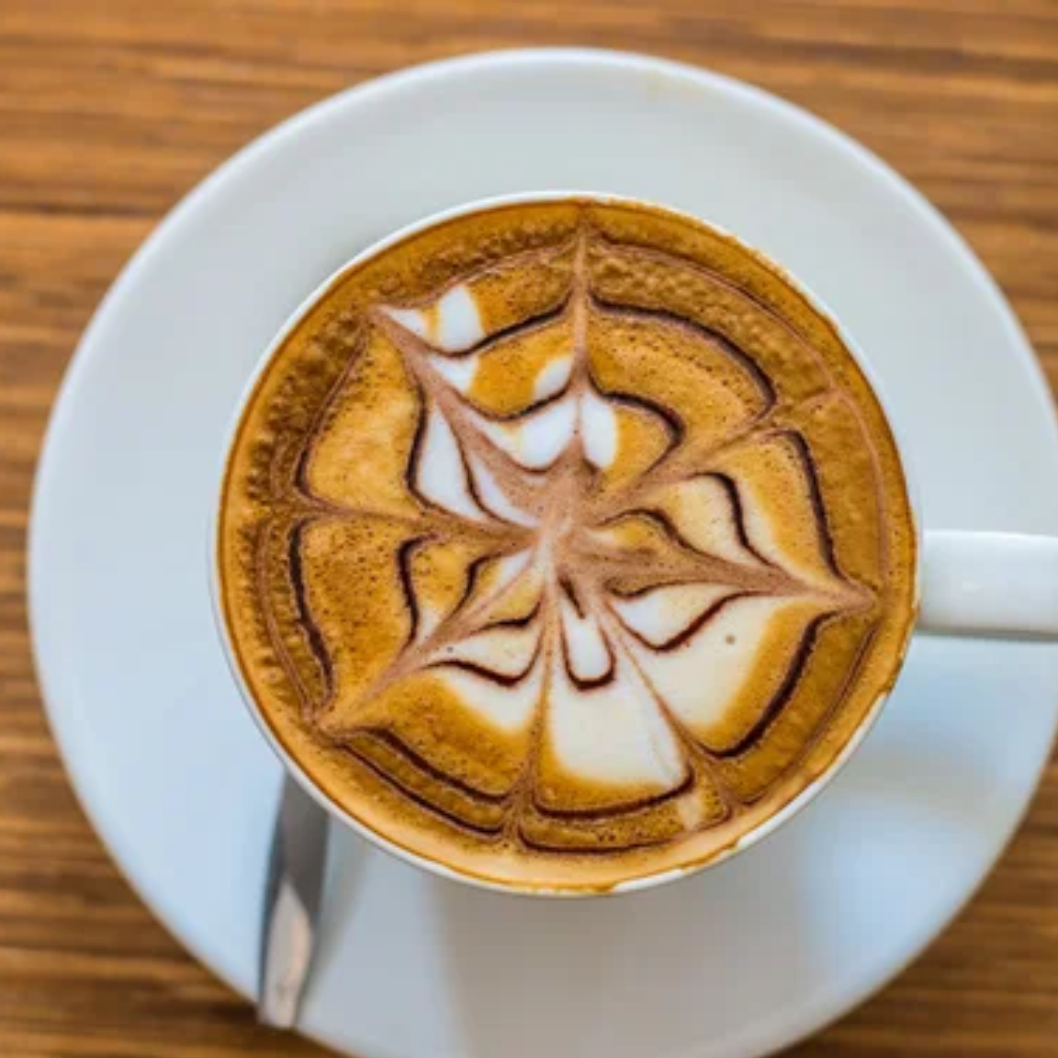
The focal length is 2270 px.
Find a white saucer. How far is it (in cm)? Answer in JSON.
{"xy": [392, 913], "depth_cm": 34.3}
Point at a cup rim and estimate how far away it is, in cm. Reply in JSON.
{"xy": [412, 853], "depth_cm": 30.6}
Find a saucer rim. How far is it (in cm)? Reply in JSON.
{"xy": [187, 218], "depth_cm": 34.0}
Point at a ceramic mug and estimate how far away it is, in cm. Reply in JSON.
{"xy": [946, 572], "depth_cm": 30.7}
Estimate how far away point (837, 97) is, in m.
0.401
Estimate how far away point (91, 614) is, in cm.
34.0
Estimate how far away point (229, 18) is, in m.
0.400
